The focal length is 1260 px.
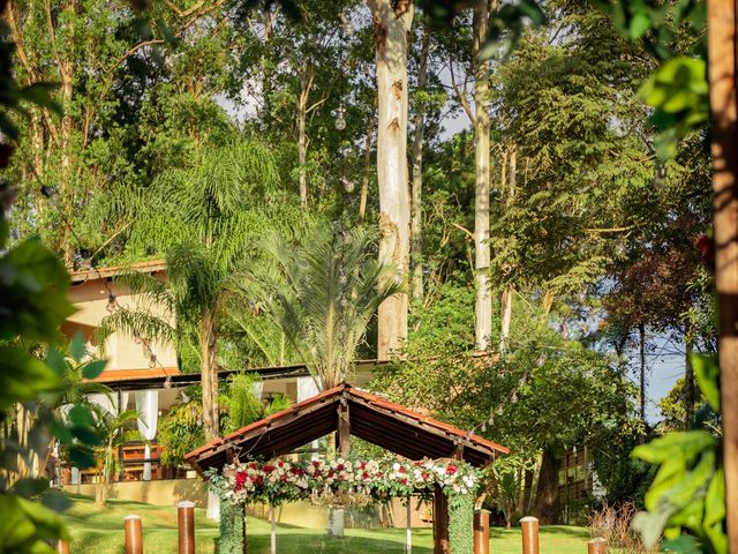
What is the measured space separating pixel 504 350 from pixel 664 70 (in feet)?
67.9

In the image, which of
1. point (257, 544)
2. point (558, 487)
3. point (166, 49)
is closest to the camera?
point (257, 544)

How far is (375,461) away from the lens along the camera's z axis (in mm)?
15164

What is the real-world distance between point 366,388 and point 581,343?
6.32m

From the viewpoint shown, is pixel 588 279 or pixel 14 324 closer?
pixel 14 324

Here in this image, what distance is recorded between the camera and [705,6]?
200cm

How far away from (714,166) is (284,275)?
67.3 ft

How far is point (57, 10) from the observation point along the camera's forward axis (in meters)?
35.4

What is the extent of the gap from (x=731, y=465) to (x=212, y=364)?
2083 cm

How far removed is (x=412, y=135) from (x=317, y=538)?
2065 centimetres

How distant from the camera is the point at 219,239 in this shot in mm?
22922

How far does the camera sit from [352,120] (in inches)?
1506

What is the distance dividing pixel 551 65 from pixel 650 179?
2.87 m

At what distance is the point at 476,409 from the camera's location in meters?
21.5

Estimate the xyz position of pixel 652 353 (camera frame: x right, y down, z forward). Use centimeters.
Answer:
(607, 164, 2705)

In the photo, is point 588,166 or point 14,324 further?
point 588,166

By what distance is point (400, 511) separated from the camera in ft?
88.0

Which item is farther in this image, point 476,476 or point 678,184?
point 678,184

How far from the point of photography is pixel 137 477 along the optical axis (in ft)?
90.5

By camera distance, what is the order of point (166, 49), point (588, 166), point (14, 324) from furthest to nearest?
point (166, 49) > point (588, 166) > point (14, 324)

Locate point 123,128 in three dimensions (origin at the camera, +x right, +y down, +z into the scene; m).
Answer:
(-7.01, -4.24, 36.06)

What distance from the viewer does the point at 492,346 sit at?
22.6 meters

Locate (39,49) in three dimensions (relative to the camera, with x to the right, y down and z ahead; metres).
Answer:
(-8.79, -6.08, 33.66)
